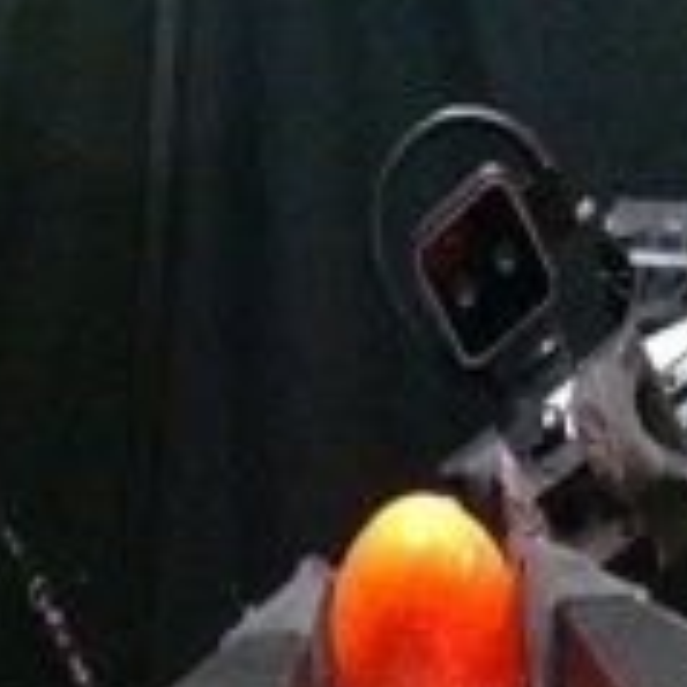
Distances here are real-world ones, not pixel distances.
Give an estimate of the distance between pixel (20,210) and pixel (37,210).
1.4 centimeters
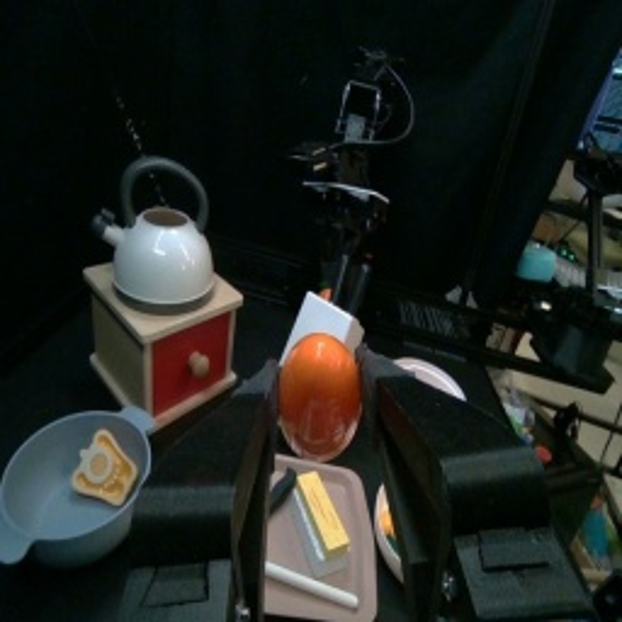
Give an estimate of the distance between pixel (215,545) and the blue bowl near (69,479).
42.4 centimeters
